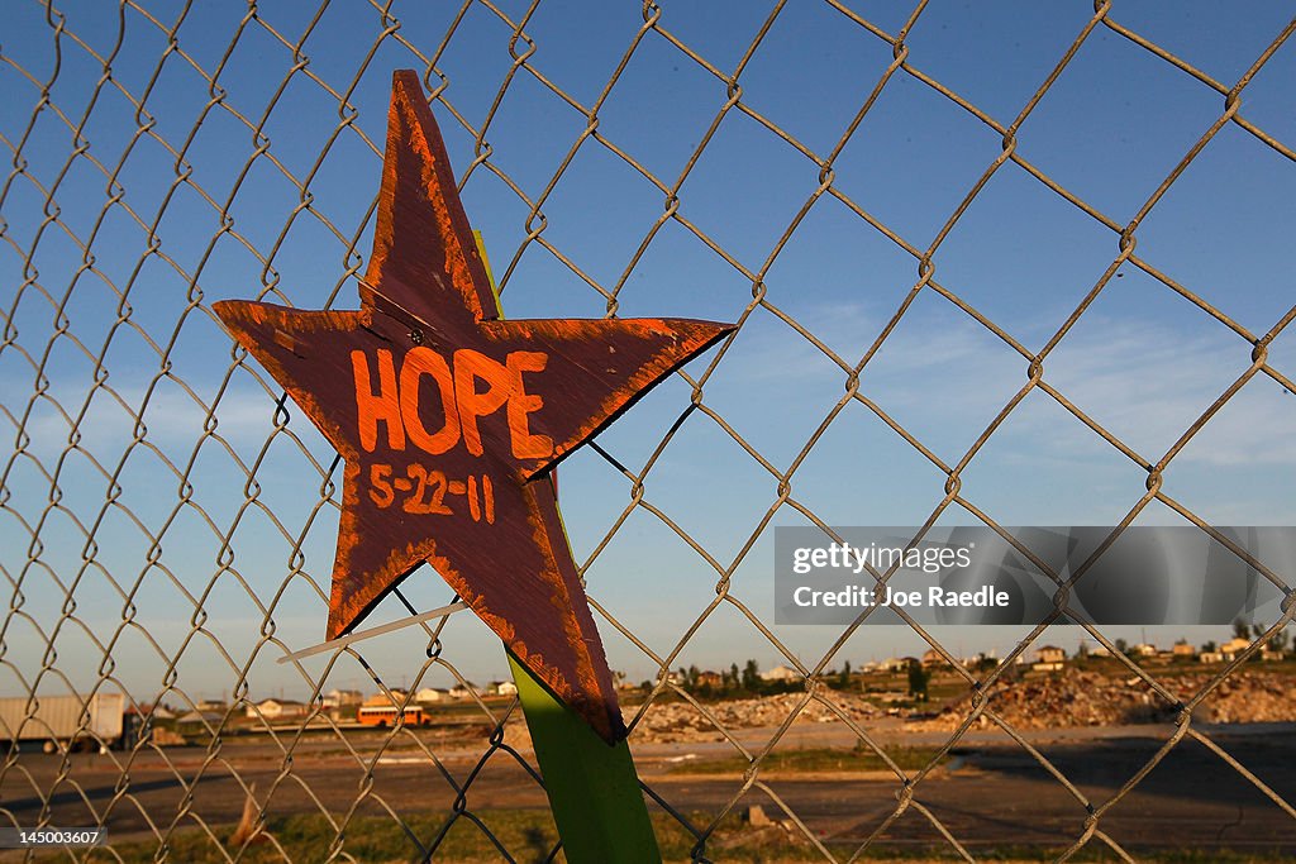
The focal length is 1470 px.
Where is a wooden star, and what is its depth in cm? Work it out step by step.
Location: (460, 419)
Endpoints: (396, 76), (609, 740)
Size in the image = √((609 - 396)² + (740 - 76)²) = 697 px
Actual size ≈ 33.0 cm
Depth = focal length × actual size / size in the image = 1470 × 33.0 / 697 = 69.6 cm
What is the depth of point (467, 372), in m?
0.697
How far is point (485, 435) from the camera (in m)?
0.696
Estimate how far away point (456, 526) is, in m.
0.699
